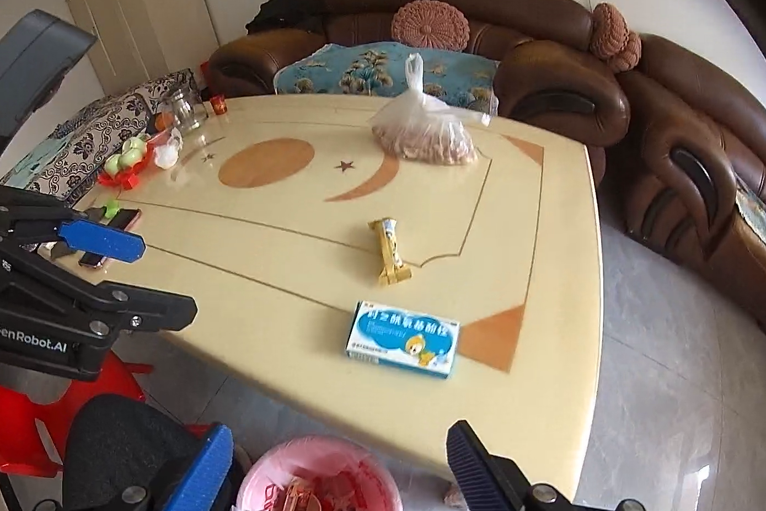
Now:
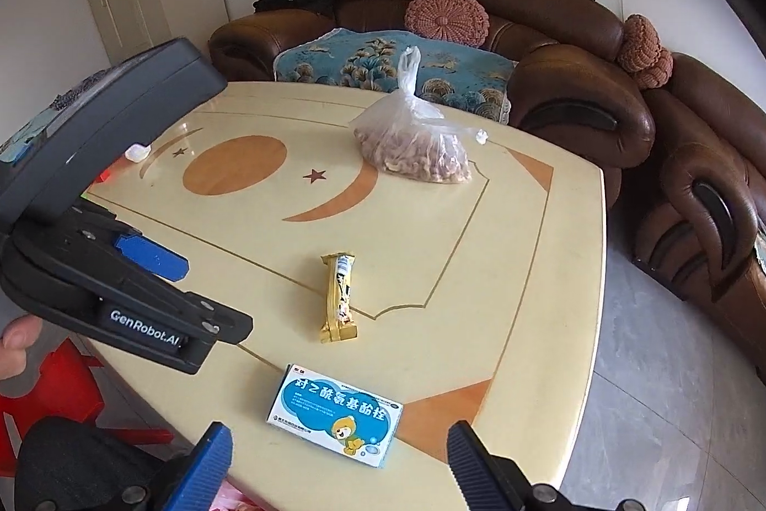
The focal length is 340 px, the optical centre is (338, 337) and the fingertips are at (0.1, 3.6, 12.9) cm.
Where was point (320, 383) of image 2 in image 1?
[388, 312]
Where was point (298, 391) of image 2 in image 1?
[370, 321]
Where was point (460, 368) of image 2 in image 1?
[498, 297]
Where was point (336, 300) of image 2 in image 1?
[389, 250]
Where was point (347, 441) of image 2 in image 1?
[419, 355]
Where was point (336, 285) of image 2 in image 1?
[387, 240]
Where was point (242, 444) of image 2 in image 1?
[320, 377]
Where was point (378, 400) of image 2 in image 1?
[439, 321]
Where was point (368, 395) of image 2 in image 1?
[431, 318]
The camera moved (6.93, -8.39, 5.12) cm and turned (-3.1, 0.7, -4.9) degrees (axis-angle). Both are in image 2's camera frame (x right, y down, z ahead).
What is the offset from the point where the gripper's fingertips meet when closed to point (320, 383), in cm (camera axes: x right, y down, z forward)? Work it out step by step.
Same point in image 1: (388, 312)
Lens distortion: small
Corrected for the turn = (388, 312) rotated by (3.1, -0.7, 4.9) degrees = (387, 298)
Parallax in y = 298 - 383 = -85 px
Pixels from centre = 298 - 337 = -39 px
Depth = (focal length * move down - pixels from centre * move ahead) / parallax = (340 * (-8.39) - (-39) * 5.12) / (-85) = (-2852.6 - (-199.68)) / (-85) = -2652.92 / (-85) = 31.2 cm
Right of the camera = (x - centre x) * depth / focal length = (320 - 338) * 31.2 / 340 = -1.7 cm
Down from the camera = (y - centre y) * depth / focal length = (383 - 337) * 31.2 / 340 = 4.2 cm
From the fingertips = (right, down, depth) - fingertips = (-1.7, 4.2, 31.2) - (0.1, 3.6, 12.9) = (-1.8, 0.6, 18.3) cm
Between the fingers? no
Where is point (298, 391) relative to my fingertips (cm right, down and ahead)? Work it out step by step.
Same point in image 1: (370, 321)
Lens distortion: small
Corrected for the turn = (370, 321) rotated by (3.1, -0.7, 4.9) degrees = (368, 305)
Parallax in y = 305 - 391 = -86 px
Pixels from centre = 305 - 337 = -32 px
Depth = (focal length * move down - pixels from centre * move ahead) / parallax = (340 * (-8.39) - (-32) * 5.12) / (-86) = (-2852.6 - (-163.84)) / (-86) = -2688.76 / (-86) = 31.3 cm
Right of the camera ~ -3.8 cm
Down from the camera ~ 5.1 cm
From the fingertips = (right, down, depth) - fingertips = (-3.8, 5.1, 31.3) - (0.1, 3.6, 12.9) = (-3.9, 1.5, 18.4) cm
Between the fingers? no
